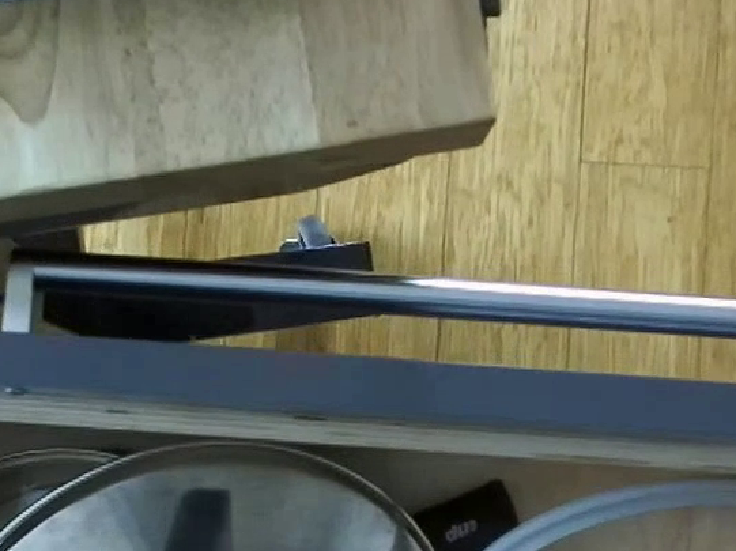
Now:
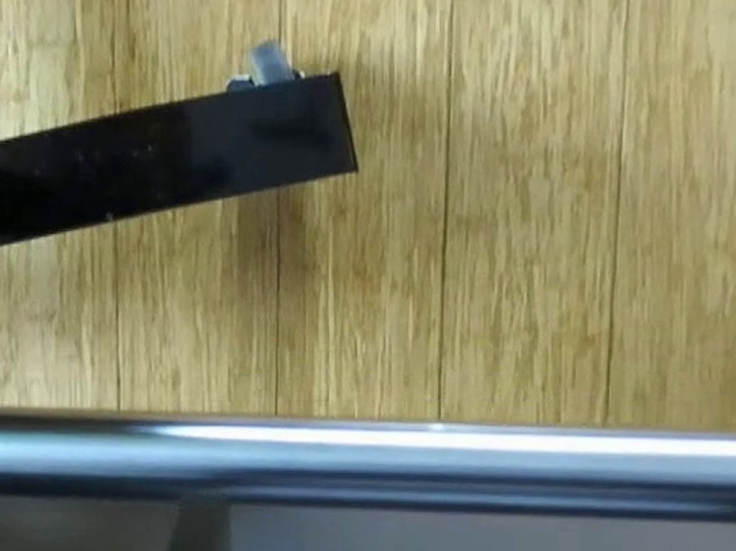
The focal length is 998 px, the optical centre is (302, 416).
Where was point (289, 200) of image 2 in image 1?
[316, 334]
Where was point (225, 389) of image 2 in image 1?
hidden
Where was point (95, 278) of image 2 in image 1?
hidden
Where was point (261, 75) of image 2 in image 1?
[308, 240]
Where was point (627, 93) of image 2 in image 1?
[576, 269]
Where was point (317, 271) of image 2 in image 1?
hidden
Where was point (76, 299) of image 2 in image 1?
hidden
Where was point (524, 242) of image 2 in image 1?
hidden
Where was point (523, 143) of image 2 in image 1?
hidden
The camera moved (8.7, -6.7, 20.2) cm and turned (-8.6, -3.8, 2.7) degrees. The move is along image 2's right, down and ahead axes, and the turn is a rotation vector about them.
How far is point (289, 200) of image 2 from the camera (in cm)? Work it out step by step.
Match in image 1: (316, 334)
Lens distortion: small
Corrected for the turn = (316, 334) rotated by (8.6, 3.8, -2.7) degrees = (376, 177)
Shift in x = 376 - 289 = 87 px
Pixels from centre = 376 - 302 = 74 px
Depth = (focal length * move right - pixels from centre * move ahead) / shift = (998 * 8.7 - 74 * 20.2) / 87 = (8682.6 - 1494.8) / 87 = 7187.8 / 87 = 82.6 cm
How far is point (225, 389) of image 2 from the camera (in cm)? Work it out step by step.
Match in image 1: hidden, so can't triangulate
Depth by eye: about 84.9 cm
